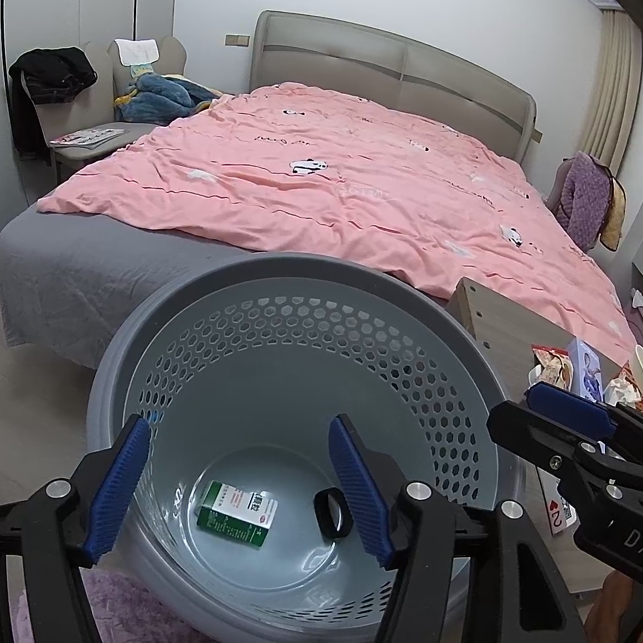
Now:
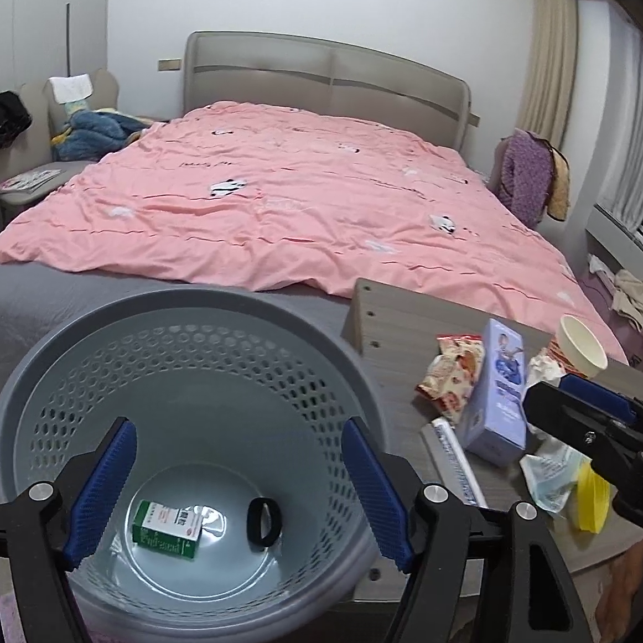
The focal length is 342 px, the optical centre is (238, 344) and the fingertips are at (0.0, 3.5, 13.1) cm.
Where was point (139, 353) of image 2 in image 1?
[238, 325]
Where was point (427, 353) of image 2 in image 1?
[525, 362]
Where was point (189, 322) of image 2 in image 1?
[296, 294]
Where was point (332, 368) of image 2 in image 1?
[450, 354]
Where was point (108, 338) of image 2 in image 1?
[212, 307]
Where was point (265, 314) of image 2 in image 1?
[382, 291]
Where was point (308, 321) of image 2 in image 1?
[430, 304]
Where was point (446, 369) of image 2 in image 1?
[552, 379]
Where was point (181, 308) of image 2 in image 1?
[289, 278]
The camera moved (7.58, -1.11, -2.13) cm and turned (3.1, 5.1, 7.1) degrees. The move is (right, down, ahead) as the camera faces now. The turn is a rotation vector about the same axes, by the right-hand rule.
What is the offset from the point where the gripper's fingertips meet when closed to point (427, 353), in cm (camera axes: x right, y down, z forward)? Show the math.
Match in image 1: (525, 362)
Lens distortion: too large to triangulate
Estimated depth ~ 28.3 cm
Right of the camera ~ 17.6 cm
Down from the camera ~ 0.9 cm
Offset = (right, down, depth) - fingertips = (17.6, 0.9, 28.3) - (0.0, 3.5, 13.1) = (17.6, -2.6, 15.2) cm
If I closed now, would that point be between the fingertips? no
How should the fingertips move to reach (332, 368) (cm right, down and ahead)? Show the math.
Match in image 1: (450, 354)
Lens distortion: too large to triangulate
Estimated depth ~ 25.4 cm
Right of the camera ~ 7.2 cm
Down from the camera ~ 1.9 cm
Offset = (right, down, depth) - fingertips = (7.2, 1.9, 25.4) - (0.0, 3.5, 13.1) = (7.2, -1.6, 12.3) cm
If I closed now, would that point be between the fingertips? no
